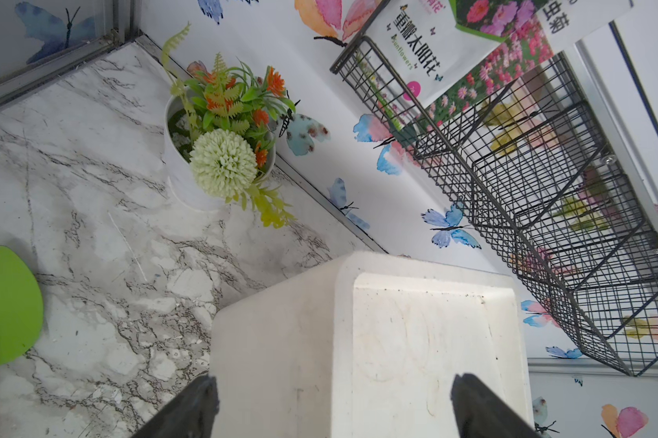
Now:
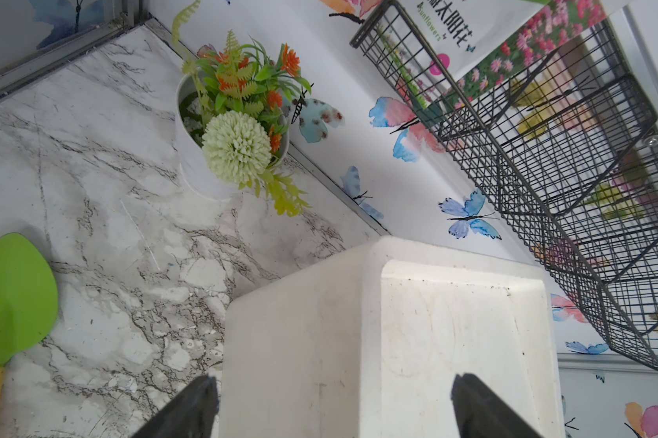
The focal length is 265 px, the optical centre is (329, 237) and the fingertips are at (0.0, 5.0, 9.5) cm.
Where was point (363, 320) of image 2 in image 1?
[335, 329]
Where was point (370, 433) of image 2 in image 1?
[341, 434]
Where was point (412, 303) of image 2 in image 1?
[387, 312]
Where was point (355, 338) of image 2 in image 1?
[328, 345]
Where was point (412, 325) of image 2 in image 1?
[387, 333]
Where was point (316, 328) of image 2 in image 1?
[295, 337]
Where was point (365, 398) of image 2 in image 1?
[337, 402]
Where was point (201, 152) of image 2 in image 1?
[189, 167]
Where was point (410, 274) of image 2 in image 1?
[385, 284]
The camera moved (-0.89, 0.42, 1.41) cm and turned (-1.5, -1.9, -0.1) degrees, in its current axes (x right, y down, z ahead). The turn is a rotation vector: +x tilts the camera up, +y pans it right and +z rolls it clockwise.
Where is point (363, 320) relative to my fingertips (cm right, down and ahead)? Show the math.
In image 1: (335, 329)
Lens distortion: small
With the camera's turn undone = (335, 329) rotated by (1.5, 1.9, 0.1) degrees = (344, 321)
Parallax in x = 344 - 363 = -19 px
Pixels from centre = 344 - 329 = 15 px
Depth = (focal length * move right - pixels from centre * move ahead) / parallax = (265 * (-0.89) - 15 * 1.41) / (-19) = (-235.85 - 21.15) / (-19) = -257 / (-19) = 13.5 cm
Right of the camera: about 1.7 cm
Down from the camera: about 4.0 cm
From the fingertips = (right, down, depth) - fingertips = (1.7, 4.0, 13.5) - (0.0, 5.0, 9.5) = (1.7, -1.0, 4.0) cm
Between the fingers? no
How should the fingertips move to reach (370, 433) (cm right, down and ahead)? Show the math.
In image 1: (341, 434)
Lens distortion: small
With the camera's turn undone = (341, 434) rotated by (1.5, 1.9, 0.1) degrees = (349, 424)
Parallax in x = 349 - 370 = -21 px
Pixels from centre = 349 - 329 = 20 px
Depth = (focal length * move right - pixels from centre * move ahead) / parallax = (265 * (-0.89) - 20 * 1.41) / (-21) = (-235.85 - 28.2) / (-21) = -264.05 / (-21) = 12.6 cm
Right of the camera: about 1.9 cm
Down from the camera: about 8.8 cm
From the fingertips = (right, down, depth) - fingertips = (1.9, 8.8, 12.6) - (0.0, 5.0, 9.5) = (1.9, 3.8, 3.1) cm
Between the fingers? no
